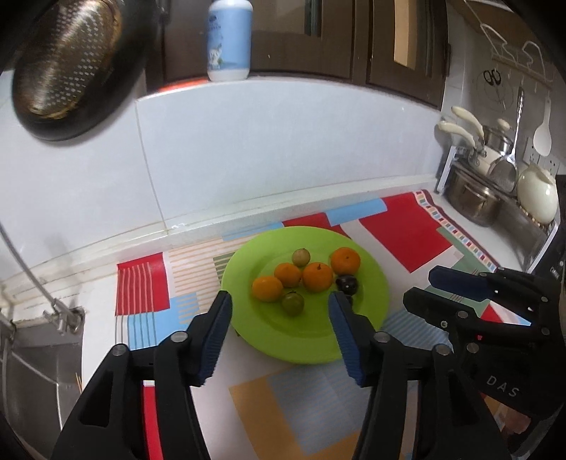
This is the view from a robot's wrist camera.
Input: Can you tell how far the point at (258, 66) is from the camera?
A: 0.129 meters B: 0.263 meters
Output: B
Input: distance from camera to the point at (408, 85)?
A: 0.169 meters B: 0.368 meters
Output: B
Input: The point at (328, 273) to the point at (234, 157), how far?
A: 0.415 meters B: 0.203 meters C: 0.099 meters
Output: B
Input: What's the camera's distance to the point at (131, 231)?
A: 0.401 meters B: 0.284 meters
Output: B
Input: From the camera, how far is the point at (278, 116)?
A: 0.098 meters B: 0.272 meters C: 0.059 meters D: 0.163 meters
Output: B
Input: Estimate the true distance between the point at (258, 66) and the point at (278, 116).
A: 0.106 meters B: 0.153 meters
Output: A
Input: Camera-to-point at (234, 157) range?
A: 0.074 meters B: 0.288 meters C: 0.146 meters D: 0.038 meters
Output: B
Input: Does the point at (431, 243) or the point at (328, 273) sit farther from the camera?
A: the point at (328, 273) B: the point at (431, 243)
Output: B
